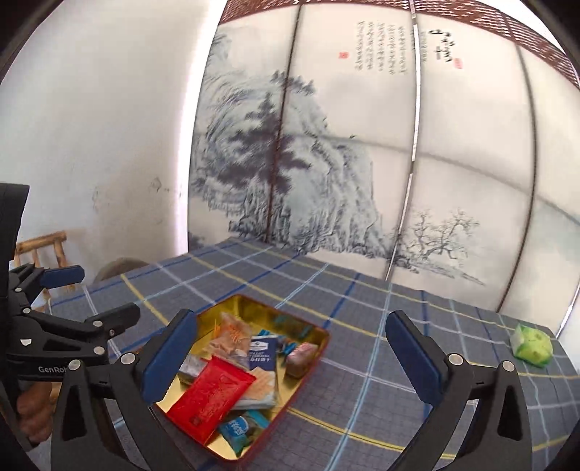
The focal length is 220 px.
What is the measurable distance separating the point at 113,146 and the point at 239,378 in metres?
1.023

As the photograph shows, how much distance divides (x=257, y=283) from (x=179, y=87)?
3.452 ft

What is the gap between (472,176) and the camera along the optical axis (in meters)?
0.529

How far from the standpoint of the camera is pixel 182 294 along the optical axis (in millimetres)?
416

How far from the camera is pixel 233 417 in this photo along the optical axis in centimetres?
18.9

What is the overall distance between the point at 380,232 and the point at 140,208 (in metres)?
1.055

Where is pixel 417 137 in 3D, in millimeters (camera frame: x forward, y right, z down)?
(598, 424, -364)

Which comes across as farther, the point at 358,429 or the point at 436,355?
the point at 358,429

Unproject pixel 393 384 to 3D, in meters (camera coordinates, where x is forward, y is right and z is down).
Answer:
(0.262, 0.154, 0.208)

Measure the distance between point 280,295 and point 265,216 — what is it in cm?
47.3

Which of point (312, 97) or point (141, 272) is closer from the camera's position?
point (141, 272)

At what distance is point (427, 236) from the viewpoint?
65.8 cm

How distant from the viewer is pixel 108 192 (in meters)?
0.717

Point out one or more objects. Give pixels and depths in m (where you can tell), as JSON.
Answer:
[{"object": "green snack packet", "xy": [532, 343]}, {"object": "tin", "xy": [319, 355], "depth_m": 0.260}, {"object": "red packet", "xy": [212, 393], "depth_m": 0.190}]

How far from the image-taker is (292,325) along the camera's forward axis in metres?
0.340

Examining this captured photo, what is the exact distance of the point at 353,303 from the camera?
489mm

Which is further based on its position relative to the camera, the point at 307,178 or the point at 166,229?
the point at 166,229

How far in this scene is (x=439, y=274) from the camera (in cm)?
65.0
